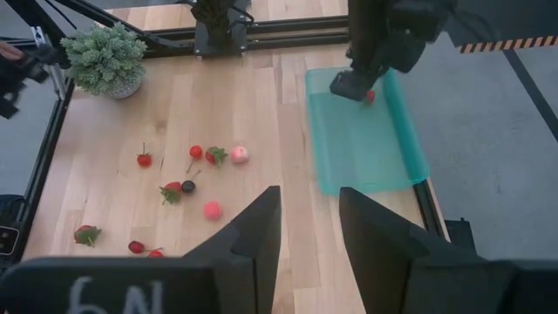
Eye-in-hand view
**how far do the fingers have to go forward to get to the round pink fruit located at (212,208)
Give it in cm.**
34.3cm

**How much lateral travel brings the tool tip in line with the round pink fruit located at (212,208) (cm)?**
left by 12.8cm

